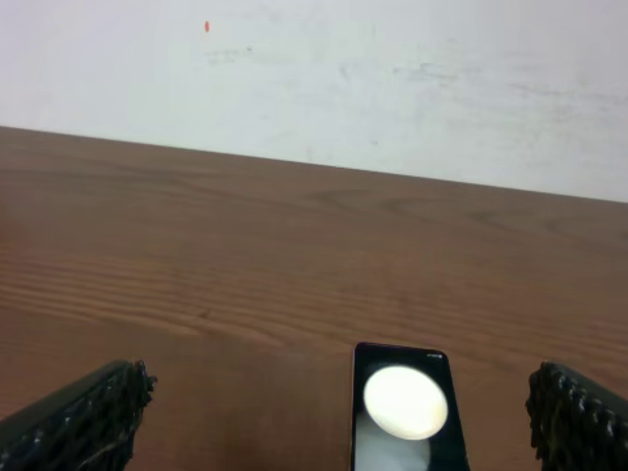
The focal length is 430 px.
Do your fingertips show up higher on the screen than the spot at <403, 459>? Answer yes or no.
Yes.

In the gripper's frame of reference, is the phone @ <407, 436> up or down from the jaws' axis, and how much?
Down: 14.8 cm.

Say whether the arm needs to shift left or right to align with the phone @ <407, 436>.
right

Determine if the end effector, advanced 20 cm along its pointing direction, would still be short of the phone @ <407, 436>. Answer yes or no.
No.

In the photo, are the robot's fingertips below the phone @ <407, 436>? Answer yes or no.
No.

